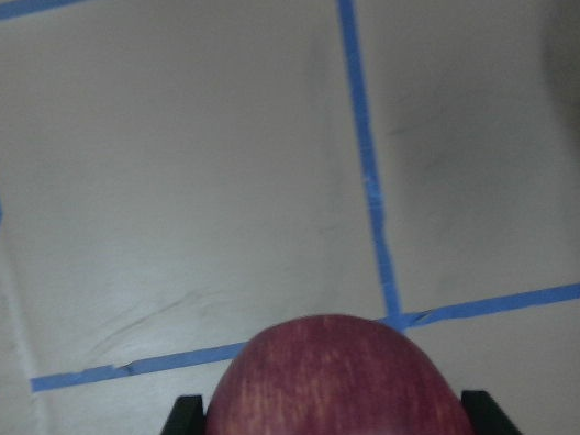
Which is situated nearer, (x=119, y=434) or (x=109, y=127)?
(x=109, y=127)

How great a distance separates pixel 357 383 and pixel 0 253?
29.7 centimetres

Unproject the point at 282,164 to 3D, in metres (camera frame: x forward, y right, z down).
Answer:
(0.322, -0.004, -0.034)

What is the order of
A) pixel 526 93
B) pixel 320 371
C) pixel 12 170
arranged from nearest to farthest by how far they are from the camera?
pixel 320 371 < pixel 526 93 < pixel 12 170

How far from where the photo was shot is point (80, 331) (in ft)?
1.123

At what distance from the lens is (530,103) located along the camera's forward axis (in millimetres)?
311

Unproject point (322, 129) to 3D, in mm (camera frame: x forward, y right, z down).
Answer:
(319, 20, -55)

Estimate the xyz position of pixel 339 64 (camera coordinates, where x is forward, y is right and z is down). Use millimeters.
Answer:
(313, 30, -93)

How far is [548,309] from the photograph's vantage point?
326mm

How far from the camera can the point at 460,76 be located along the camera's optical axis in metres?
0.311

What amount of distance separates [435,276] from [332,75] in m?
0.142

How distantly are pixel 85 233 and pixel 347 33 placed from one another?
20.9 centimetres

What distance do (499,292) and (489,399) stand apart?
20.1cm

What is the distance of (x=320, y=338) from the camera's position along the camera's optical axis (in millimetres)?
141

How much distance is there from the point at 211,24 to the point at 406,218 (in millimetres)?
170

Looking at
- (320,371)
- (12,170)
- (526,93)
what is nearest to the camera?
(320,371)

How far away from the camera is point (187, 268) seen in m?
0.334

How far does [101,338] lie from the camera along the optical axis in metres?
0.342

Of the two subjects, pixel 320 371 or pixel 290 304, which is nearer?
pixel 320 371

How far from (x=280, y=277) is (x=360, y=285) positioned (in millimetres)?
52

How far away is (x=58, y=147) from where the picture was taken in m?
0.328

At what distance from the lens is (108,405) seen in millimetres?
348

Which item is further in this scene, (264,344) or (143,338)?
(143,338)
